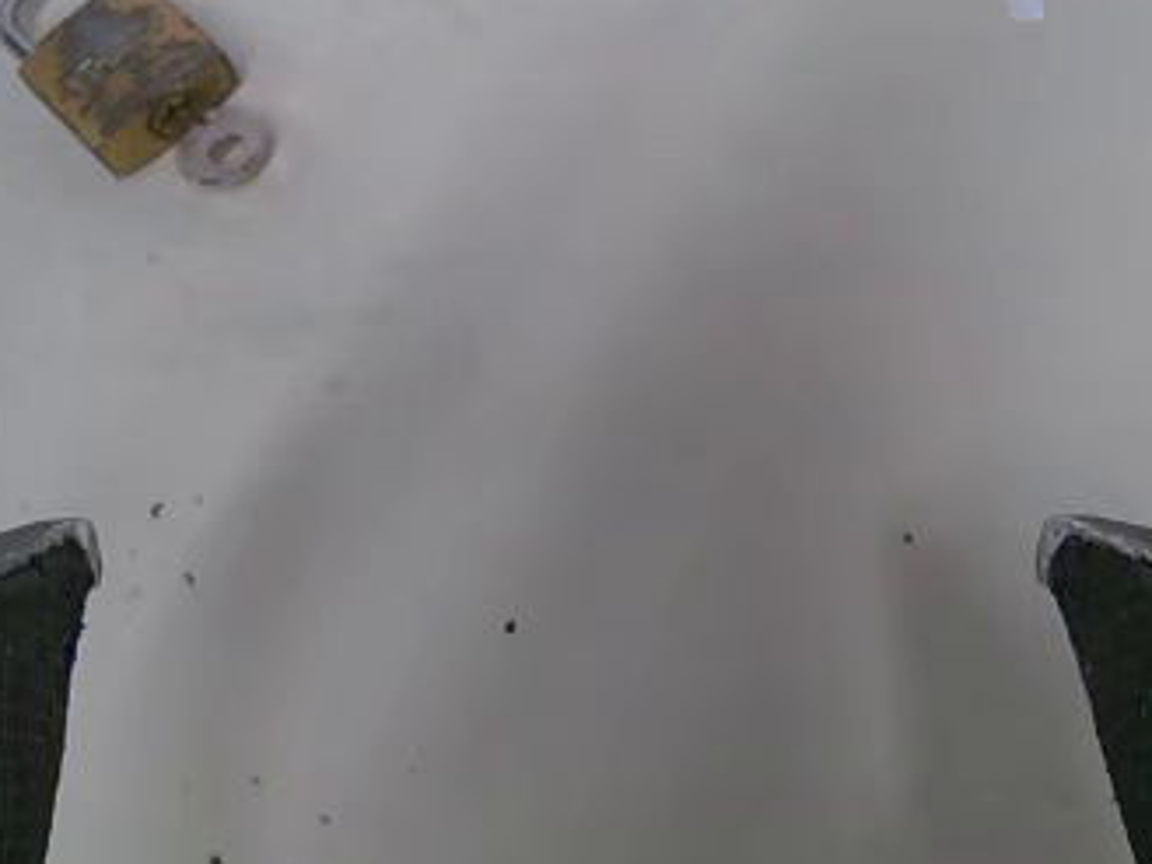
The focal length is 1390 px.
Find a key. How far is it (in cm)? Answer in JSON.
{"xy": [222, 152], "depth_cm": 17.2}
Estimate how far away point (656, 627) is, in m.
0.133
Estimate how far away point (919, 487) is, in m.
0.135
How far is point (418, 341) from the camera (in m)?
0.154
